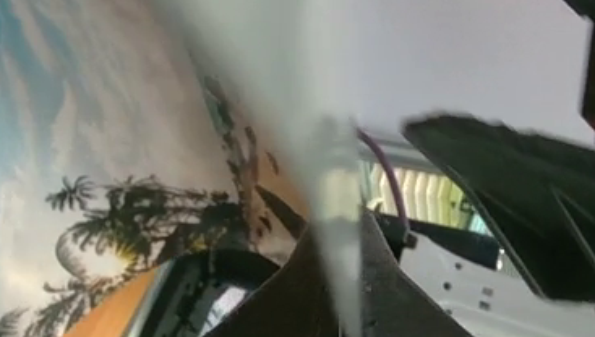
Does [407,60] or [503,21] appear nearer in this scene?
[503,21]

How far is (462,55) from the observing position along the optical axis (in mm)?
752

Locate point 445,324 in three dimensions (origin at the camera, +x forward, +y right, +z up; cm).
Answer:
(8.3, 1.8, -1.9)

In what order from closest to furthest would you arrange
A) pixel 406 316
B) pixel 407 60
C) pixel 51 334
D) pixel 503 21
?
pixel 406 316
pixel 51 334
pixel 503 21
pixel 407 60

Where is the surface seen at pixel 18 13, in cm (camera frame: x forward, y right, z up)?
(31.8, -12.4, 7.0)

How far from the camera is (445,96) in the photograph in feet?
2.68

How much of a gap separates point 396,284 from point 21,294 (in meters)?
0.31

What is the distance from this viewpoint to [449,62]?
0.77 metres

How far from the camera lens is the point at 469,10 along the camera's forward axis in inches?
27.49

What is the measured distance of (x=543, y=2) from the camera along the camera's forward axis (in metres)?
0.66

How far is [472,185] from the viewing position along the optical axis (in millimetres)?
180

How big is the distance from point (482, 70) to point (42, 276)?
54.0 cm

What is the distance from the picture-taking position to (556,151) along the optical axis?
159mm

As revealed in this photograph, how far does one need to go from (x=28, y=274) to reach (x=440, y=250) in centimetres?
27.3

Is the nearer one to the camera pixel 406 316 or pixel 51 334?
pixel 406 316

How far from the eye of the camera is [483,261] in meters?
0.50

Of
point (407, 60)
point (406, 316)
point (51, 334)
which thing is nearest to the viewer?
point (406, 316)

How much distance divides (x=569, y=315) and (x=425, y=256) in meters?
0.11

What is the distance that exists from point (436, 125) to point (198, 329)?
42.1 centimetres

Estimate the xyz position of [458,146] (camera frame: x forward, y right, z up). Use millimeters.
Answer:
(164, 38, 5)

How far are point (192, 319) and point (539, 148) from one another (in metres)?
0.42

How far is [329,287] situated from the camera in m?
0.10
